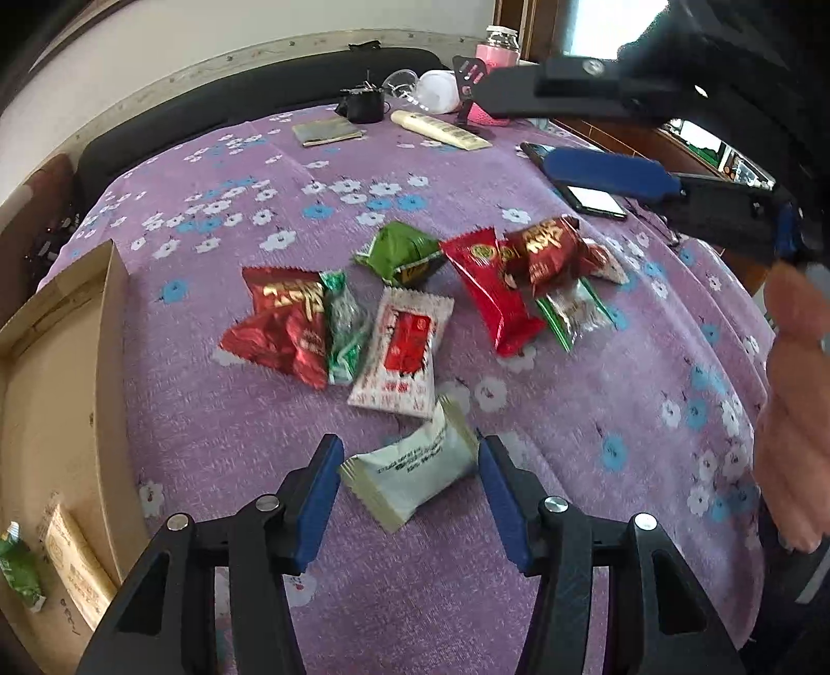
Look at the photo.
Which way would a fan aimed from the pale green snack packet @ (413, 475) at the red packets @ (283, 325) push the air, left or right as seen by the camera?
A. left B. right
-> A
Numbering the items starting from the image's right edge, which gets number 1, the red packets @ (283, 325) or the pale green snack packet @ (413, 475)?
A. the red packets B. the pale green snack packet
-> B
